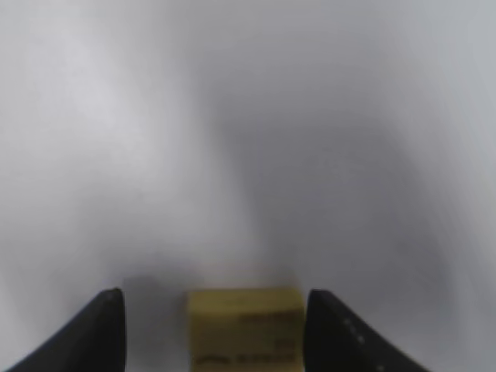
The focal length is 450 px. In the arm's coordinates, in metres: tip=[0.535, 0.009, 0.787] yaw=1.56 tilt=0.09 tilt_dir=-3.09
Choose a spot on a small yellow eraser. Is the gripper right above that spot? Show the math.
Small yellow eraser: pixel (242, 331)
Where the gripper would land: (214, 326)
Gap right in the picture ≈ 0.008 m
Gap up in the picture ≈ -0.001 m
Picture right, in the arm's axes = (cos(yaw), sin(yaw)) = (cos(1.56), sin(1.56)) = (0.011, 1.000)
Picture up, in the arm's axes = (-sin(yaw), cos(yaw)) = (-1.000, 0.011)
Move = gap right × picture right + gap up × picture up = 0.008 × (0.011, 1.000) + (-0.001) × (-1.000, 0.011) = (0.001, 0.008) m
Target = tip + move = (0.535, 0.009) + (0.001, 0.008) = (0.536, 0.017) m
Length of the move = √(0.001² + 0.008²) = 0.008 m
Lined up (within 0.02 m)? 0.008 < 0.02, so yes
